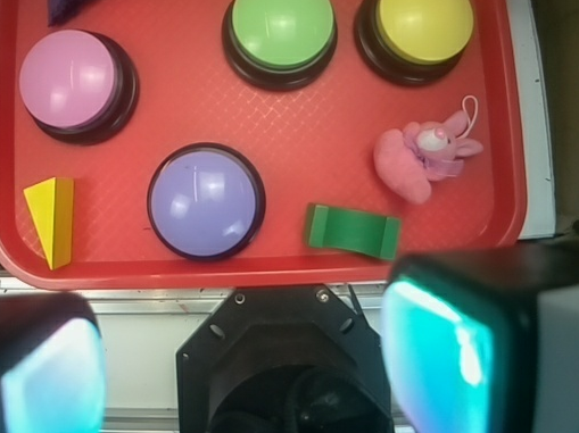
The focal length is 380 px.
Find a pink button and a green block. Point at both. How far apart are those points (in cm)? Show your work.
Pink button: at (79, 85), depth ~ 26.0 cm
Green block: at (353, 230), depth ~ 26.9 cm
Offset across the image ~ 22.0 cm
Depth offset = 26.9 - 26.0 = 0.9 cm
Straight-line distance = sqrt(offset across the image**2 + depth offset**2) = sqrt(22.0**2 + 0.9**2) = 22.0 cm
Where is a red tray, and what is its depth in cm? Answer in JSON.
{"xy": [241, 269], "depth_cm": 27.0}
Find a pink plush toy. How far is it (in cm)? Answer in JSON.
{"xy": [416, 161], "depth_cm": 26.4}
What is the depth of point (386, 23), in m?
0.26
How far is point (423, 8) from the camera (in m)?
0.26
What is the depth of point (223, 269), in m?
0.27
